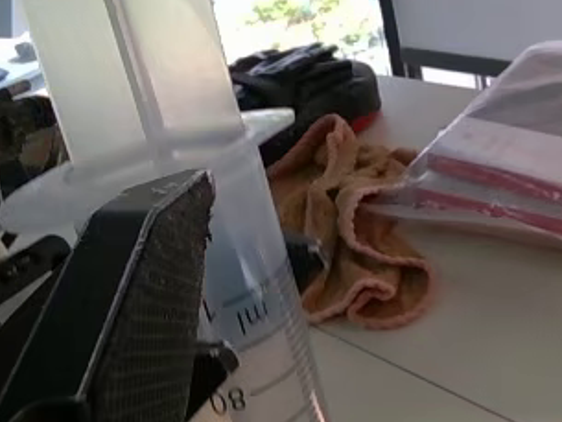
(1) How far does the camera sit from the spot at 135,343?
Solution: 6.9 cm
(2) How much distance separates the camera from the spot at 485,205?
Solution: 54.7 cm
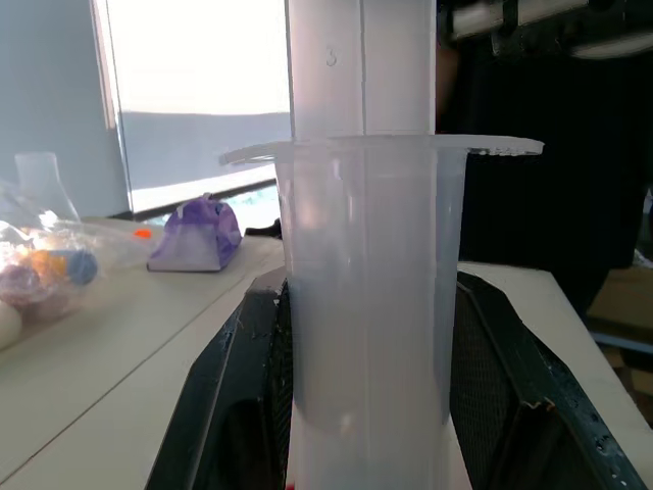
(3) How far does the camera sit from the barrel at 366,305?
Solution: 7.5 cm
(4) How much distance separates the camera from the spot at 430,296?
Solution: 7.6 cm
